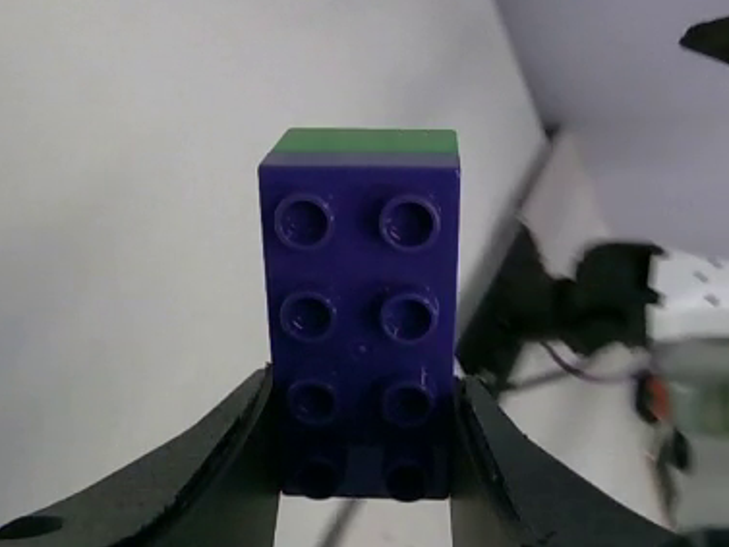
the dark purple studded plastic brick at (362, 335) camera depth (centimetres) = 12.5
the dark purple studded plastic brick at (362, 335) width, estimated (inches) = 1.2
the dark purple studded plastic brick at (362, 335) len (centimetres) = 6.5
